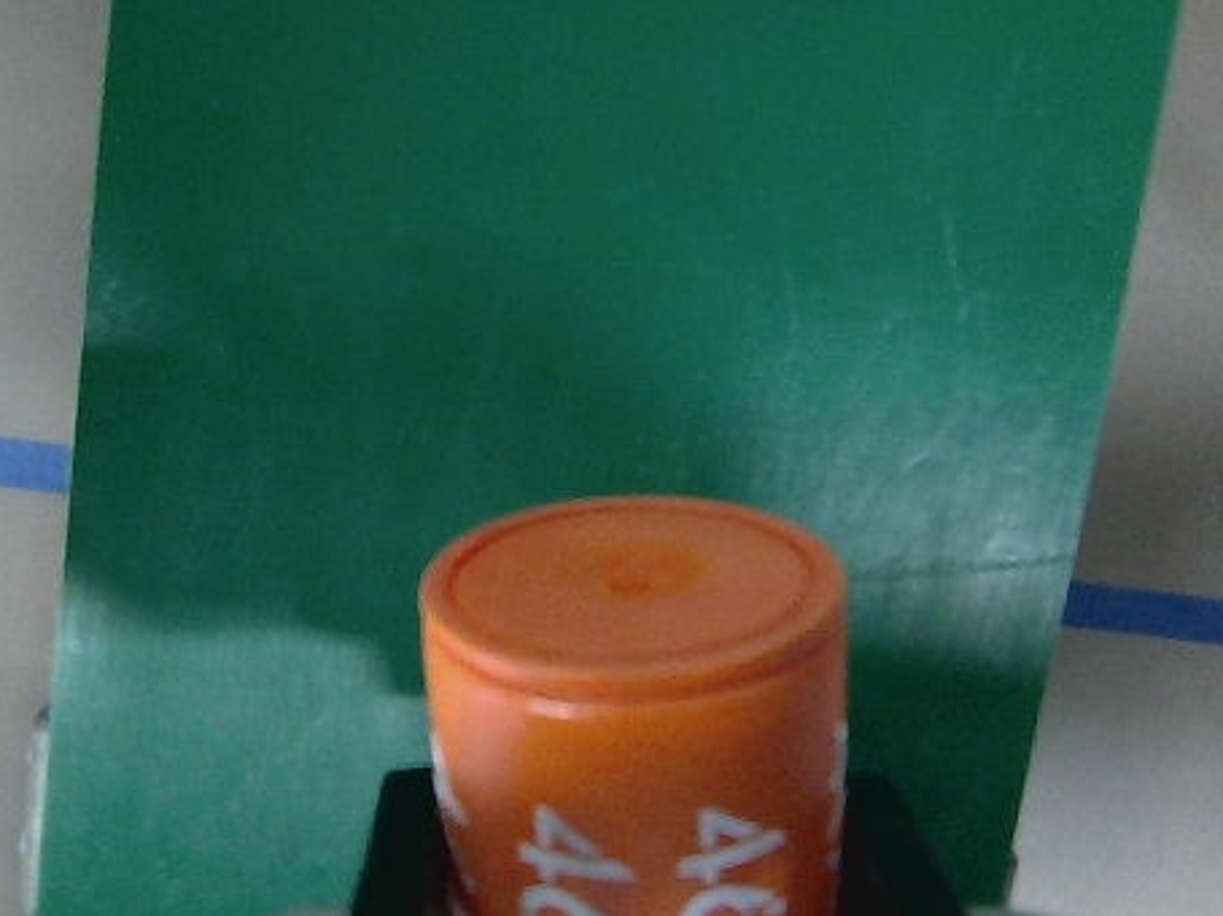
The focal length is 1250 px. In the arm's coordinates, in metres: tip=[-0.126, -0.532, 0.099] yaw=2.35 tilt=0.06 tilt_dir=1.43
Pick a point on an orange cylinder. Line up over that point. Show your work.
Orange cylinder: pixel (639, 650)
Going straight down, the gripper lands at: (650, 832)
Gap right in the picture ≈ -0.005 m
Gap up in the picture ≈ 0.036 m
Picture right, in the arm's axes = (cos(yaw), sin(yaw)) = (cos(2.35), sin(2.35)) = (-0.703, 0.711)
Picture up, in the arm's axes = (-sin(yaw), cos(yaw)) = (-0.711, -0.703)
Move = gap right × picture right + gap up × picture up = -0.005 × (-0.703, 0.711) + 0.036 × (-0.711, -0.703) = (-0.022, -0.029) m
New position = tip + move = (-0.126, -0.532) + (-0.022, -0.029) = (-0.148, -0.561) m
Length of the move = √((-0.022)² + (-0.029)²) = 0.036 m
Already lined up (within 0.02 m)? 0.036 ≥ 0.02, so no
